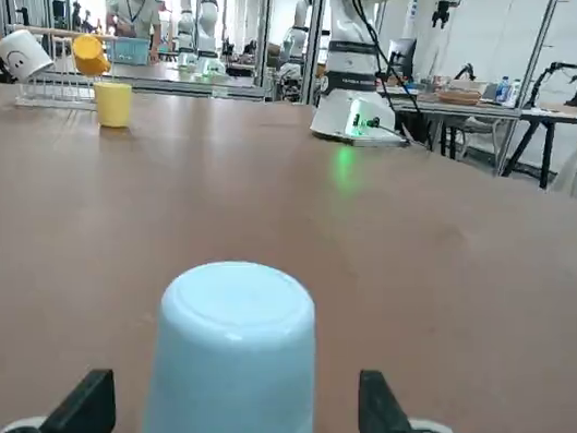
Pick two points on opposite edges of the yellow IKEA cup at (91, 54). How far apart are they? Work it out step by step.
Physical size ≈ 7.0 cm
Edges: (75, 61), (103, 50)
Apparent size = √((103 - 75)² + (61 - 50)²) = 30 px
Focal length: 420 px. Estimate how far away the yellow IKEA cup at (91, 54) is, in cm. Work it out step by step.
Depth = focal length · physical size / apparent size = 420 · 7.0 / 30 = 98.0 cm
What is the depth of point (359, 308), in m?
0.318
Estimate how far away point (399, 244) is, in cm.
43.8
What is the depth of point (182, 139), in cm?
82.3
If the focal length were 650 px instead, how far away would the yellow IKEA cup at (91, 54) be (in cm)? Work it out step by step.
Depth = focal length · physical size / apparent size = 650 · 7.0 / 30 = 151.7 cm
